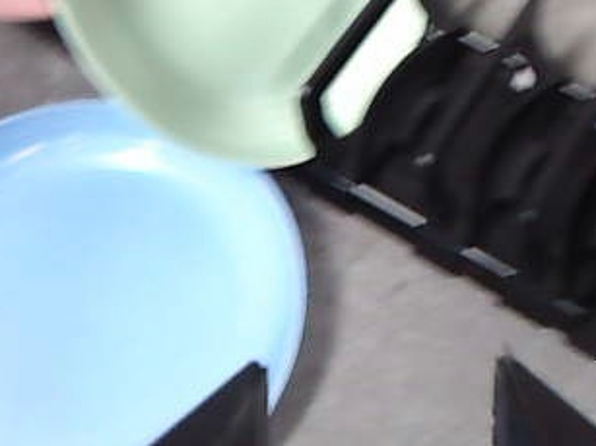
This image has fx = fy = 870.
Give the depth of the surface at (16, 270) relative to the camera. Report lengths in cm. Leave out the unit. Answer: 41.2
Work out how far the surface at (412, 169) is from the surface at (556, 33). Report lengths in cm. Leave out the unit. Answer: 12.5
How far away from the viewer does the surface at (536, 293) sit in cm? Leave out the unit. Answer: 37.3
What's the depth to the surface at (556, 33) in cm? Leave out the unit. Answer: 45.4
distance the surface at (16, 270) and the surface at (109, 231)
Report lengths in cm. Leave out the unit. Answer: 4.3
